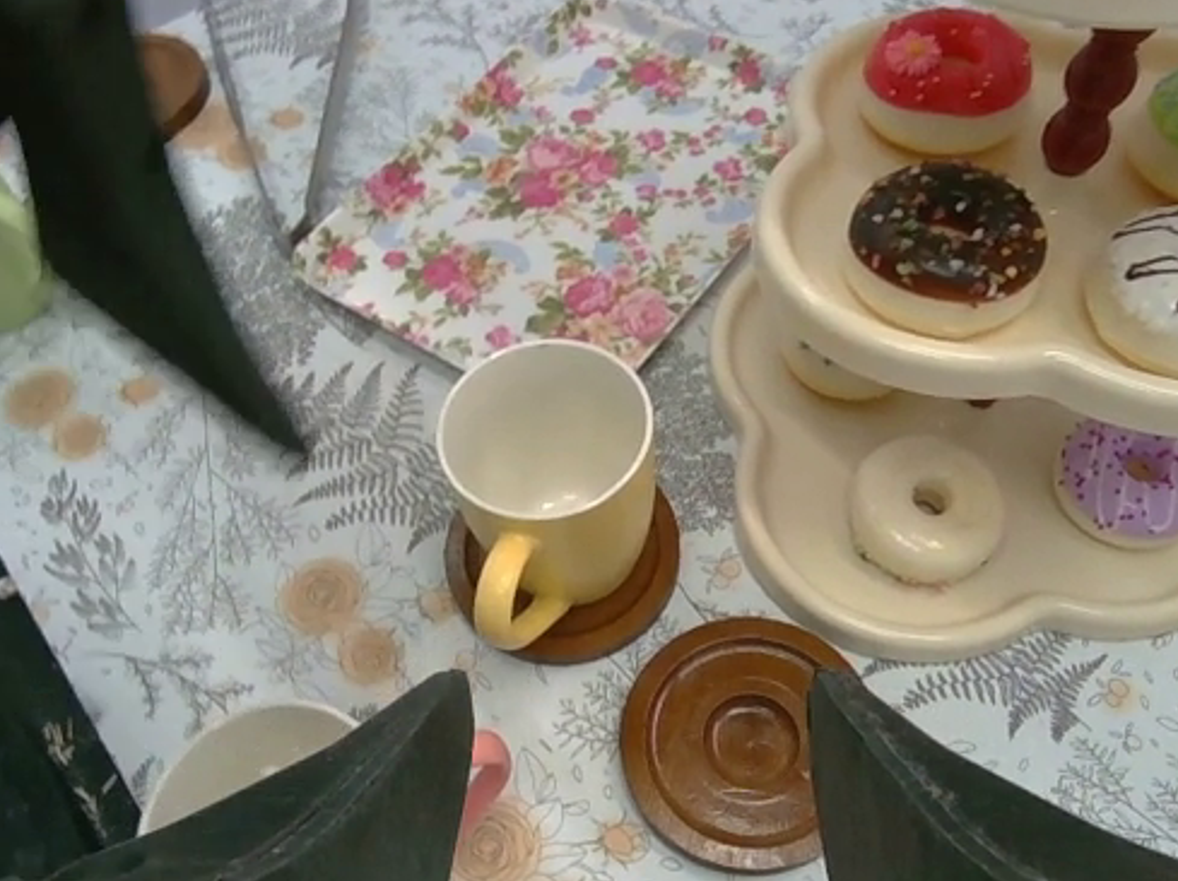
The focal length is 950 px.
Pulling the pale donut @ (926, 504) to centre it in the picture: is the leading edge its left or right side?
left
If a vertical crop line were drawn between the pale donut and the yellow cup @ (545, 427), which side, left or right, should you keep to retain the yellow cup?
left
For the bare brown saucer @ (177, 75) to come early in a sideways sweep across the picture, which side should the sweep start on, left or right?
left
